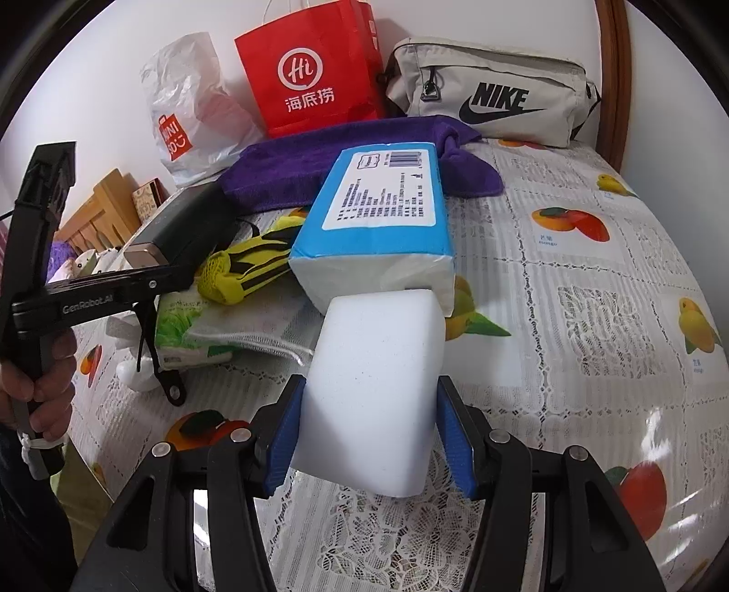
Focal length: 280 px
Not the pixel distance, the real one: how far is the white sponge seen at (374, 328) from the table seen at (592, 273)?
18.5 centimeters.
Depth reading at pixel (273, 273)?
16.9 centimeters.
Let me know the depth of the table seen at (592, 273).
17.0 centimeters.
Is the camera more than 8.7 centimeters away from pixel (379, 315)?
Yes.
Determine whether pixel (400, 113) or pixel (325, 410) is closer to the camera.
Pixel (325, 410).
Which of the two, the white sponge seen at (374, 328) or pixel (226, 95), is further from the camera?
Pixel (226, 95).
